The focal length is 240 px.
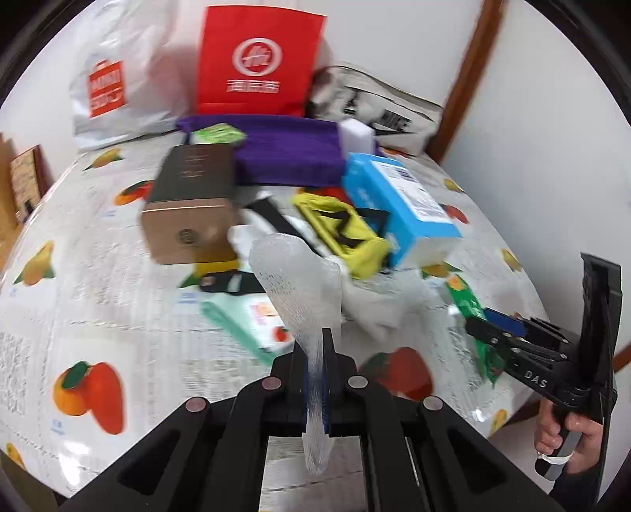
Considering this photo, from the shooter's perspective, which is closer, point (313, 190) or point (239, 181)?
point (239, 181)

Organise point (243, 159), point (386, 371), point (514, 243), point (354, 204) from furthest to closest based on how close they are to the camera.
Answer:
point (514, 243) > point (354, 204) > point (243, 159) > point (386, 371)

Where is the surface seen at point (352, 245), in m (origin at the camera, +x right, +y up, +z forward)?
(0.038, 0.026, 0.220)

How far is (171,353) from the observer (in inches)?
5.80

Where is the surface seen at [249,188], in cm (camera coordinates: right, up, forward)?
(-7.7, 10.7, 28.3)

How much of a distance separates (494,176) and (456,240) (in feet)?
1.679

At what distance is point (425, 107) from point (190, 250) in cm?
62.7

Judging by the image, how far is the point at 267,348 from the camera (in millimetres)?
165

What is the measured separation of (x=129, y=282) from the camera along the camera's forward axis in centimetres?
16.9

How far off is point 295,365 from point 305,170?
0.262m

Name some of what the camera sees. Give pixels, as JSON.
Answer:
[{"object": "white foam net sleeve", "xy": [300, 276]}]

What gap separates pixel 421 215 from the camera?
23.2cm

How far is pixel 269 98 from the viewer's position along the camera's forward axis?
1.261 feet

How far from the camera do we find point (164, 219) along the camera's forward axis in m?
0.157

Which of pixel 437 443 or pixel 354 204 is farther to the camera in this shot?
pixel 354 204

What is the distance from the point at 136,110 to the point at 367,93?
46.2cm

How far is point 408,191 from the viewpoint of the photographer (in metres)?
0.257

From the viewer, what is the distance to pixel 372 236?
0.258 metres
